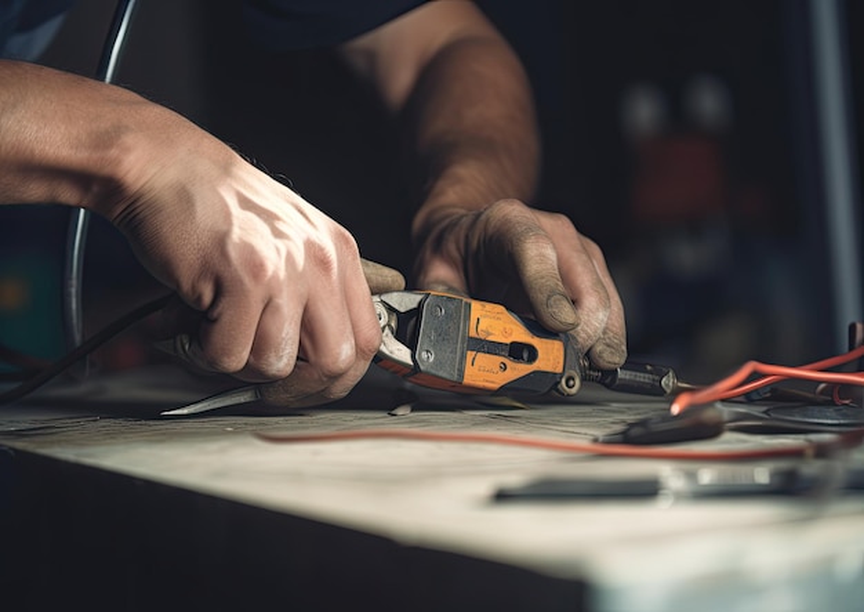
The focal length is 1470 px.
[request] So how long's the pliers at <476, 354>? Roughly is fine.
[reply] 24 centimeters.
